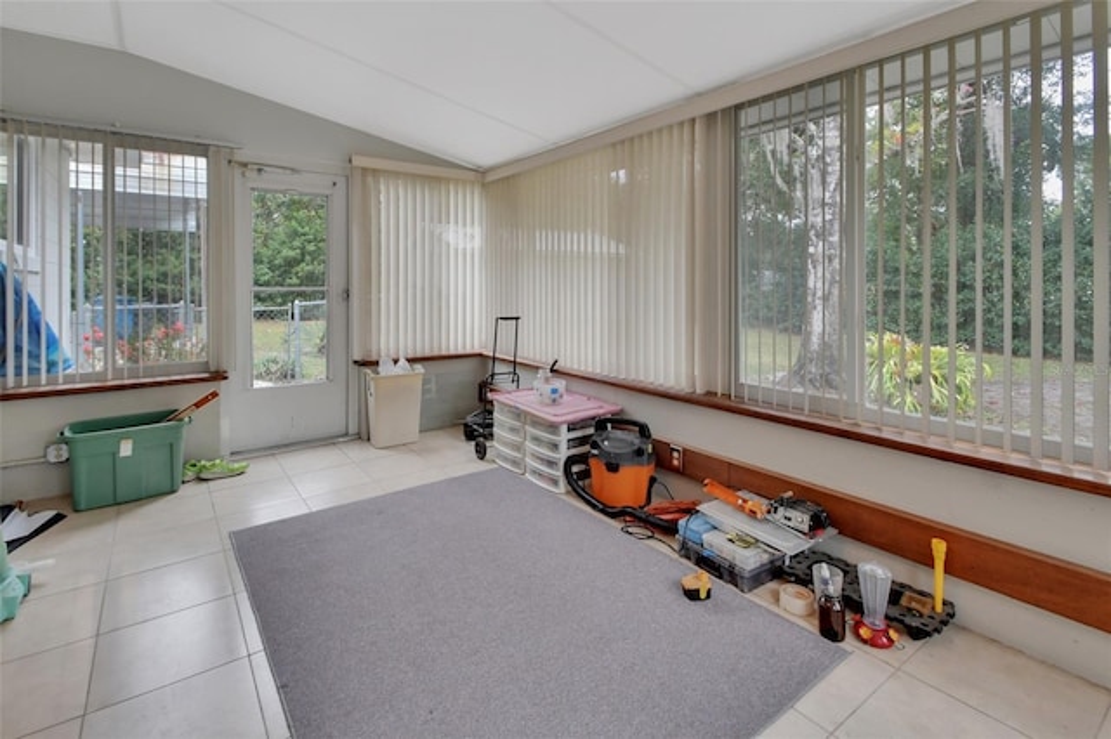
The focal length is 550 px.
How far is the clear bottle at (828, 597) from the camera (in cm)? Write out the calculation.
Edge pixels: (827, 563), (831, 641)
True size across the line of sight ≈ 29.4 cm
Size in the image = √((831 − 827)² + (641 − 563)²) = 78 px
Distance from the camera = focal length × true size ÷ size in the image = 550 × 29.4 ÷ 78 = 207.3 cm
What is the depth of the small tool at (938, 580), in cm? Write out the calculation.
Edge pixels: (938, 537), (938, 615)
True size across the line of sight ≈ 29.8 cm
Size in the image = 615 − 537 = 78 px
Distance from the camera = focal length × true size ÷ size in the image = 550 × 29.8 ÷ 78 = 210.1 cm
